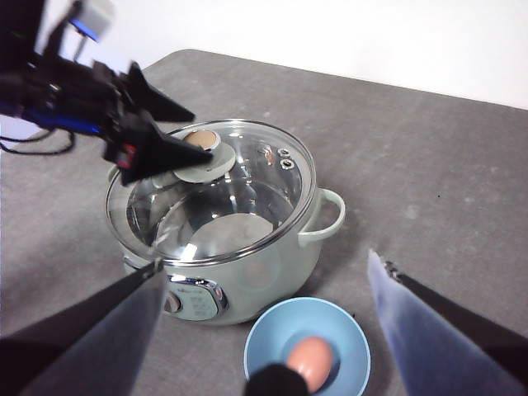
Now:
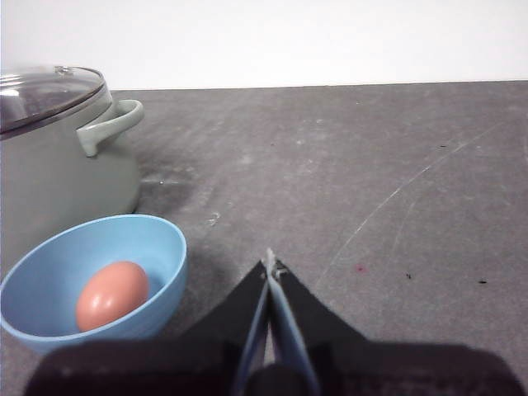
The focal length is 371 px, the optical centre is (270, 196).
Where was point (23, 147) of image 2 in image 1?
[265, 254]
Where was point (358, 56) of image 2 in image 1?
out of view
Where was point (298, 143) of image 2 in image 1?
[466, 201]
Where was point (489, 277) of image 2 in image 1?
out of view
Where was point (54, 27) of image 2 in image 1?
out of view
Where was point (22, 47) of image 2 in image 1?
[208, 11]
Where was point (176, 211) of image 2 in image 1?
[345, 265]
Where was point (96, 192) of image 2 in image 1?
[299, 268]
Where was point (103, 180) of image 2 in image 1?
[305, 258]
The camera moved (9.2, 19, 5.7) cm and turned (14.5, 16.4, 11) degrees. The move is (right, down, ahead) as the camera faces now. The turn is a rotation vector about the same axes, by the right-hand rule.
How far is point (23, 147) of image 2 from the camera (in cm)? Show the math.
Match in image 1: (265, 254)
Lens distortion: small
Without the rotation = (265, 254) rotated by (-14.5, -16.4, -11) degrees = (173, 372)
Shift in y = 372 − 147 = 225 px
Pixels from centre = 372 − 196 = 176 px
Depth = (focal length × move down − pixels from centre × move ahead) / shift = (371 × 19 − 176 × 5.7) / 225 = (7049 − 1003.2) / 225 = 6045.8 / 225 = 26.9 cm
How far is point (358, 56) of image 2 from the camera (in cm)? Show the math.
Match in image 1: out of view, so can't triangulate
Estimated depth ≈ 72.2 cm
